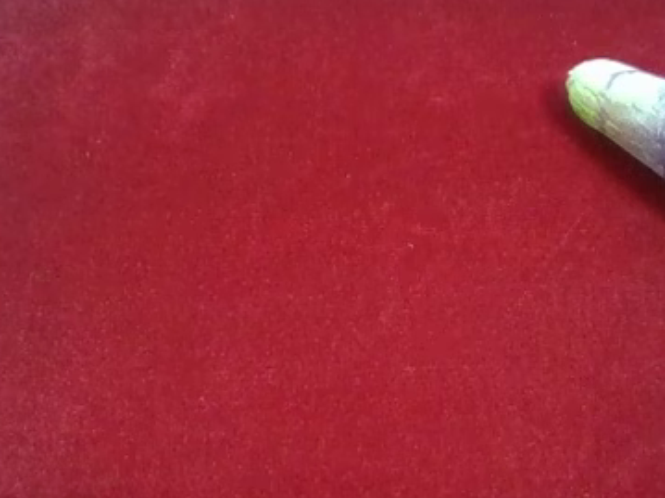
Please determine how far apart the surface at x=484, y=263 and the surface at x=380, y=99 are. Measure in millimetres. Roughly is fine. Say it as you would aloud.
ninety-eight millimetres
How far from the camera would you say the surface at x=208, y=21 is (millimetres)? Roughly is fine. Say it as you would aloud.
five hundred thirty-two millimetres
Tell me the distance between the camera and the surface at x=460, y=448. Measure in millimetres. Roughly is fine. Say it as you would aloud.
three hundred ninety-four millimetres
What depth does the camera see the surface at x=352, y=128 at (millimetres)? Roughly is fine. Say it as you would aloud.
four hundred eighty-nine millimetres
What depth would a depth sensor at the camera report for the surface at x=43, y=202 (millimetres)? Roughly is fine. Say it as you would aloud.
four hundred sixty-seven millimetres
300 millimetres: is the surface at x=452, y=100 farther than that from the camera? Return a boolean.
true
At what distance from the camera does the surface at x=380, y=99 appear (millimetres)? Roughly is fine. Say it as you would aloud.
four hundred ninety-nine millimetres
